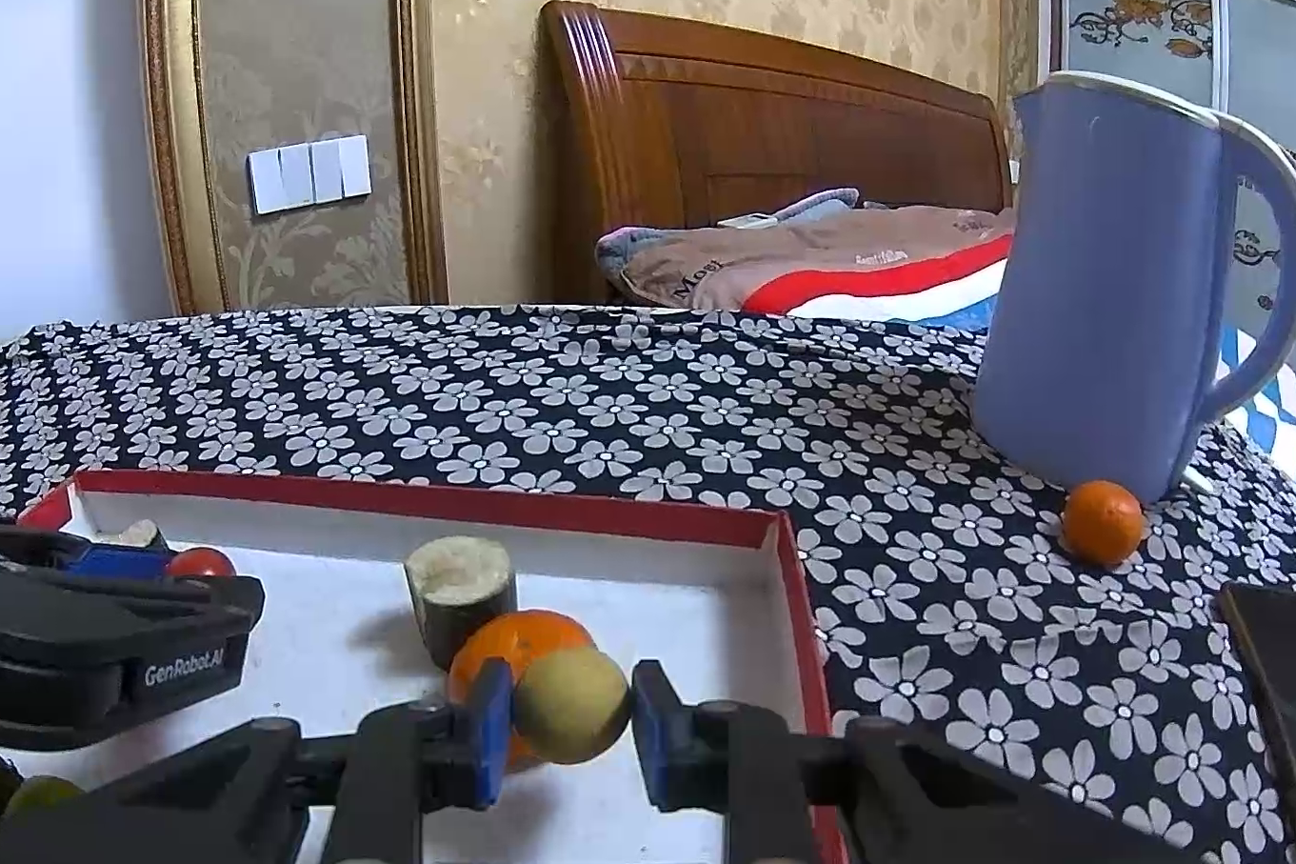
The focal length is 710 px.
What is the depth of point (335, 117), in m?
0.859
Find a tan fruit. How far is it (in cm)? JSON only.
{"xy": [572, 695], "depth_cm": 13.1}
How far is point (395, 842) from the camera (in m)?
0.063
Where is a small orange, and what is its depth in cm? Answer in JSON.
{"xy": [1102, 519], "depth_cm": 26.2}
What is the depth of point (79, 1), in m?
0.613
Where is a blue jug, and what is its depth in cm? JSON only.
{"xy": [1102, 351], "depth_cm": 29.8}
